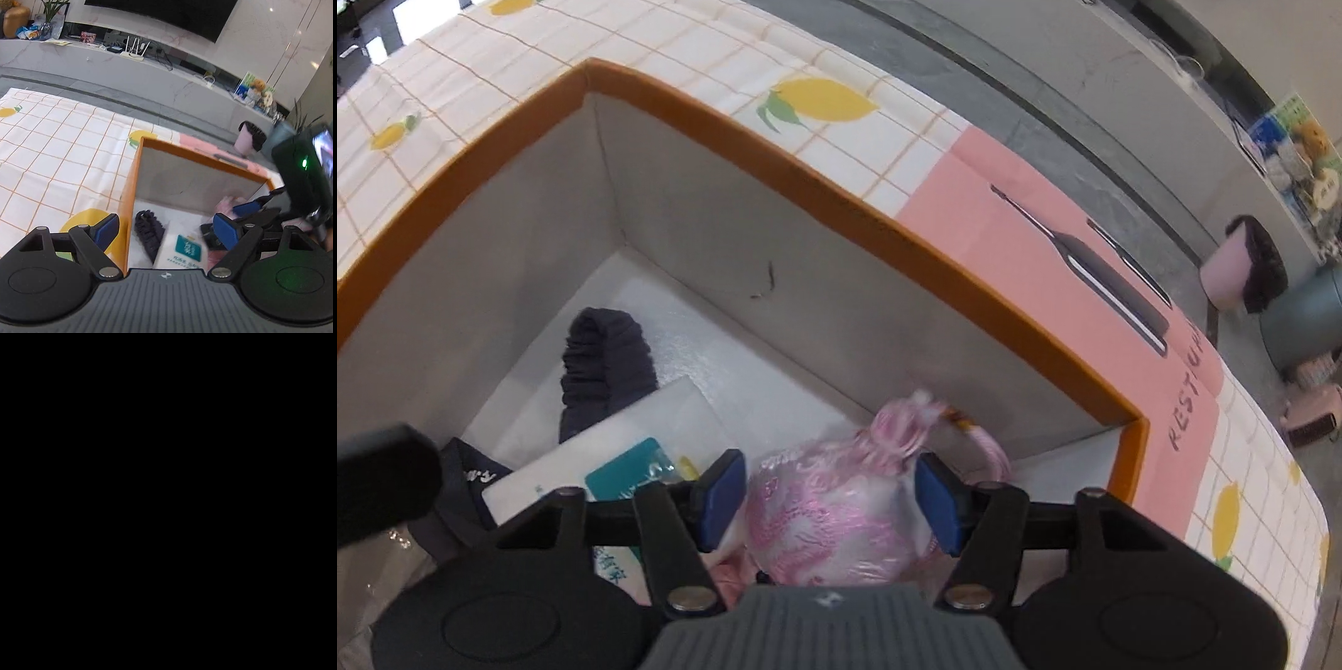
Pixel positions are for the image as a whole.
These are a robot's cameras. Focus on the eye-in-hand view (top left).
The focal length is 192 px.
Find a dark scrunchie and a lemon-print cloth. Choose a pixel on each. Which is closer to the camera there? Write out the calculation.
Dark scrunchie: at (150, 232), depth: about 23.9 cm
Lemon-print cloth: at (37, 153), depth: about 26.7 cm
Depths: 23.9 < 26.7
Closer to the camera: dark scrunchie
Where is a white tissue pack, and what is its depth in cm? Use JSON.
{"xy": [186, 250], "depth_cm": 21.6}
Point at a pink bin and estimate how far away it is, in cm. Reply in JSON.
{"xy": [245, 139], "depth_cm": 136.8}
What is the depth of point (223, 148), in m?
1.404
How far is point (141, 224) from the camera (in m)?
0.244
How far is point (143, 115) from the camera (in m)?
1.299
